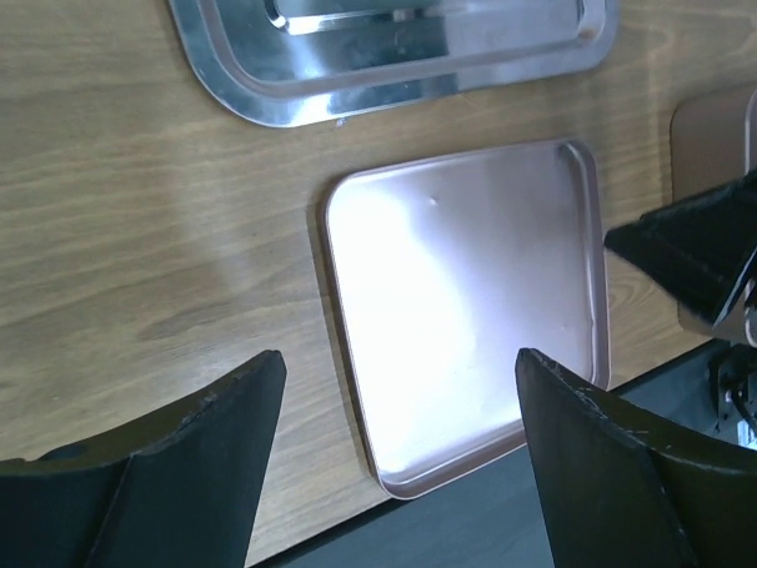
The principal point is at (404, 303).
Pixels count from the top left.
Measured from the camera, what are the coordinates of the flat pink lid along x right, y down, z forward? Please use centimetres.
(4.3, -1.0, 29.7)

